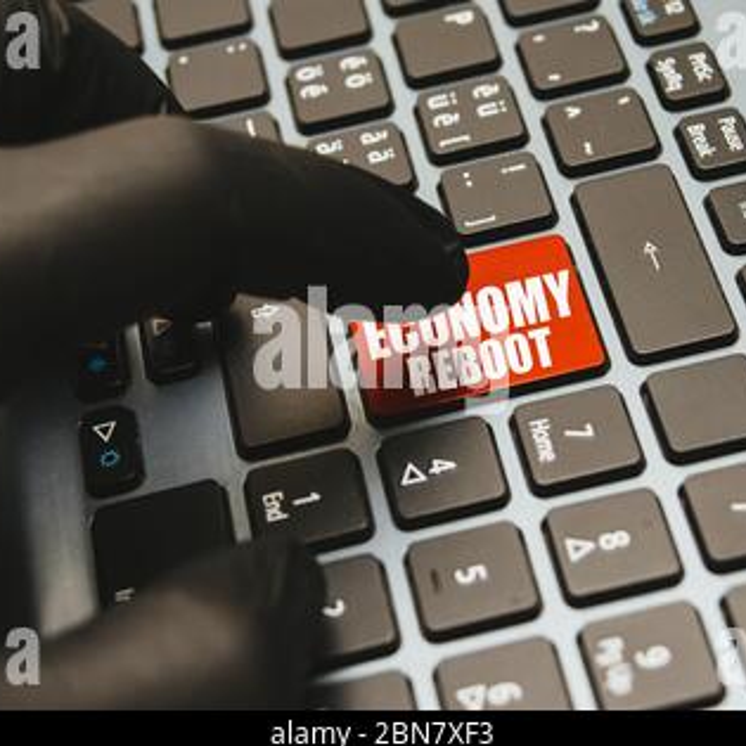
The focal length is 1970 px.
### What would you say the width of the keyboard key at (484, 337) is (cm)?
1.9 cm

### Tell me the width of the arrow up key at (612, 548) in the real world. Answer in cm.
1.6 cm

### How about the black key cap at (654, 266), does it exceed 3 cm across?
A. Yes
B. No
B. No

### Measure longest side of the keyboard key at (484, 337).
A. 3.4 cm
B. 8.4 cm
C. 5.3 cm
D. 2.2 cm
A. 3.4 cm

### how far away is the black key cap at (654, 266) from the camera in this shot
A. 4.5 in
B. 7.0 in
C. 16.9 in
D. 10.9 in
D. 10.9 in

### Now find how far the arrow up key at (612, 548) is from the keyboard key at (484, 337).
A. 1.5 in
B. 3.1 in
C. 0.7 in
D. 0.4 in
A. 1.5 in

